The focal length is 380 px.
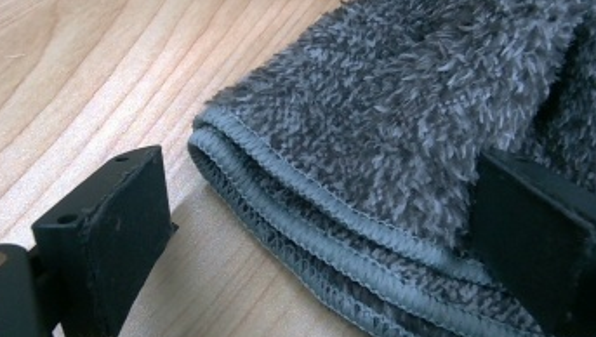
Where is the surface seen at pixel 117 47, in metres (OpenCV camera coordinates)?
(-0.063, -0.042, 0.130)

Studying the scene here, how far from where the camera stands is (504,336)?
0.284 feet

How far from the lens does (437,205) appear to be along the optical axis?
3.54 inches

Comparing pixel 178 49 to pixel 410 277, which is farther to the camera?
pixel 178 49

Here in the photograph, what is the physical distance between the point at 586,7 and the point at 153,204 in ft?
0.399

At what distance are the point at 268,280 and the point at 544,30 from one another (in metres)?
0.099

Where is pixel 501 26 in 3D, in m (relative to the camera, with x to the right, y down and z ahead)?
(0.053, -0.037, 0.101)

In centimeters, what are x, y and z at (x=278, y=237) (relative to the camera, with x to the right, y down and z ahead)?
(-0.5, 1.7, 9.6)

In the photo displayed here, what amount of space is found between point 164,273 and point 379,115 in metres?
0.073

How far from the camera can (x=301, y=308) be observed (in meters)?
0.104

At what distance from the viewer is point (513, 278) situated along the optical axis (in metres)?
0.081

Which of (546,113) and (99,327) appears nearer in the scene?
(99,327)

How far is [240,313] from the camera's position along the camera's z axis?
102mm

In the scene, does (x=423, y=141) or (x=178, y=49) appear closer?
(x=423, y=141)

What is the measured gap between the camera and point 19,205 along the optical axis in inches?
4.08

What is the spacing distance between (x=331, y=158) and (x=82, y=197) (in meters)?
0.055

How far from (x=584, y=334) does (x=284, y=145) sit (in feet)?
0.235

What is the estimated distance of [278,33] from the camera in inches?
5.55

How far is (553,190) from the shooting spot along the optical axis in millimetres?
74

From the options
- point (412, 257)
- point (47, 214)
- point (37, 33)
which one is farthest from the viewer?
point (37, 33)

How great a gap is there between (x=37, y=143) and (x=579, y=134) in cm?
15.1

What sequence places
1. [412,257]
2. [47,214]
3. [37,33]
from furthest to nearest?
1. [37,33]
2. [412,257]
3. [47,214]

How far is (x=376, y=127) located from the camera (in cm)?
9.7
